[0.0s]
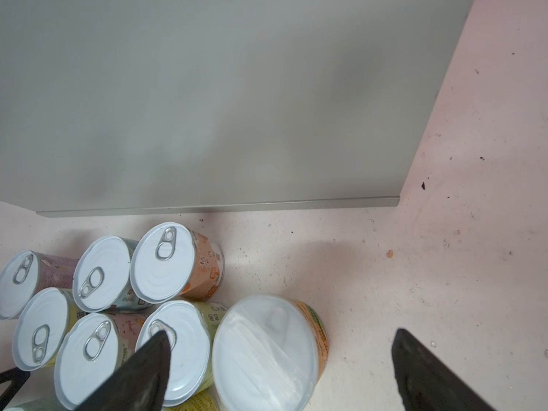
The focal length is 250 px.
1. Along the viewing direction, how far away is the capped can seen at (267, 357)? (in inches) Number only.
6.6
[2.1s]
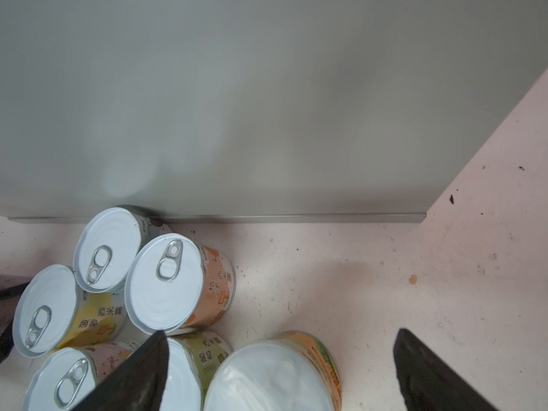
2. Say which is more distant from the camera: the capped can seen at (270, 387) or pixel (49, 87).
capped can seen at (270, 387)
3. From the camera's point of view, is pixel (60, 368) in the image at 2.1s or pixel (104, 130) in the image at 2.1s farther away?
pixel (60, 368) in the image at 2.1s
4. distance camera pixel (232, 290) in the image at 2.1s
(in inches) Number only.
9.7
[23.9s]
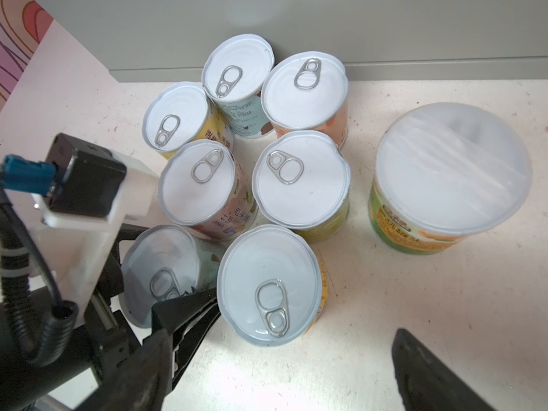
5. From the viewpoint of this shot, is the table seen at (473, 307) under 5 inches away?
no
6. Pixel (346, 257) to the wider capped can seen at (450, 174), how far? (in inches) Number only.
4.3
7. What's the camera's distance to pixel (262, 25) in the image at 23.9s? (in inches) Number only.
9.4
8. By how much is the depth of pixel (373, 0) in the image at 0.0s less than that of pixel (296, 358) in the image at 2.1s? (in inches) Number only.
2.0
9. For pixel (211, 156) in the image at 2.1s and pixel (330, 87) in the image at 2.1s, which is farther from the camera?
pixel (211, 156) in the image at 2.1s
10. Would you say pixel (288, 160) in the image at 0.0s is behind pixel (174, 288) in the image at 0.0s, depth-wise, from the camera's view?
no
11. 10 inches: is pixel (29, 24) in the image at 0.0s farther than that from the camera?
no
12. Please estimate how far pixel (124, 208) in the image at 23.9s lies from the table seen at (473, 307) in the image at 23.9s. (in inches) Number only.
9.7
